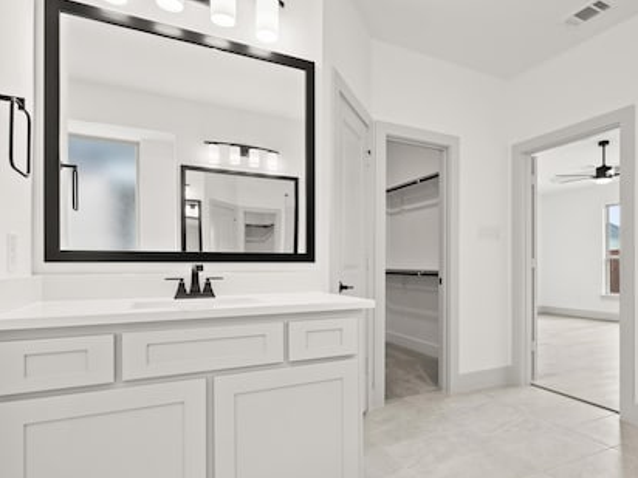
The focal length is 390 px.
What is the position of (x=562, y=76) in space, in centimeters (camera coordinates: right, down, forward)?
(202, -134, 308)

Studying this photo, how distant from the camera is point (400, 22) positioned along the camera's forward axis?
9.41 ft

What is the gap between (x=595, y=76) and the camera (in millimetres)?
2829

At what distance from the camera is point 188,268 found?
5.99 ft

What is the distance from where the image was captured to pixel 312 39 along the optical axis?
2122 mm

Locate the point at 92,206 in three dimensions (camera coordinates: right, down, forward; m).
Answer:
(-0.91, -0.13, 1.71)

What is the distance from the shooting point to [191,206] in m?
1.86

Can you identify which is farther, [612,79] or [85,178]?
[612,79]

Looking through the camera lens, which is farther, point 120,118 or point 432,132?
point 432,132

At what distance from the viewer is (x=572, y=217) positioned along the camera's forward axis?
766 cm

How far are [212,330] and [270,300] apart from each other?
1.04 ft

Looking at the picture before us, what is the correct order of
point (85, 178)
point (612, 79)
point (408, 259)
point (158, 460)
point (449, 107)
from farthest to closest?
1. point (408, 259)
2. point (449, 107)
3. point (612, 79)
4. point (85, 178)
5. point (158, 460)

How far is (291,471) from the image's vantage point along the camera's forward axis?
138 centimetres

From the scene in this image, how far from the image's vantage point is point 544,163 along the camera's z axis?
6.00 meters

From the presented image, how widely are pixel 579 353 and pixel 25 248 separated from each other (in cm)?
536

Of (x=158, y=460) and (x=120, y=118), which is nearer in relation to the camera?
(x=158, y=460)

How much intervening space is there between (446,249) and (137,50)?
252 centimetres

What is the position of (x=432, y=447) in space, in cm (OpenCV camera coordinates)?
(69, 124, 221)

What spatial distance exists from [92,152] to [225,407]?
46.1 inches

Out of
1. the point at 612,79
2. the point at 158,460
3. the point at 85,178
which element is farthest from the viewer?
the point at 612,79

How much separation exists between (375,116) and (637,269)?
2.17m

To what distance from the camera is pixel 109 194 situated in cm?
173

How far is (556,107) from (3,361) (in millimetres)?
3736
